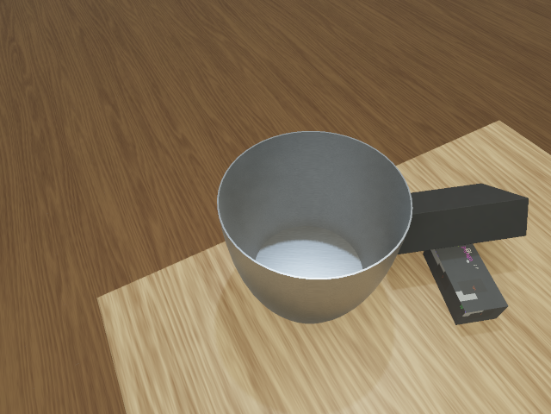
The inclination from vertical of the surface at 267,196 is 10°.
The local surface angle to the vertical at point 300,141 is 0°.
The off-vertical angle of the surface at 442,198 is 55°.
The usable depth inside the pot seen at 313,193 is 15 centimeters.
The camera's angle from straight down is 39°.
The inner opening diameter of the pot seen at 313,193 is 18 centimeters.
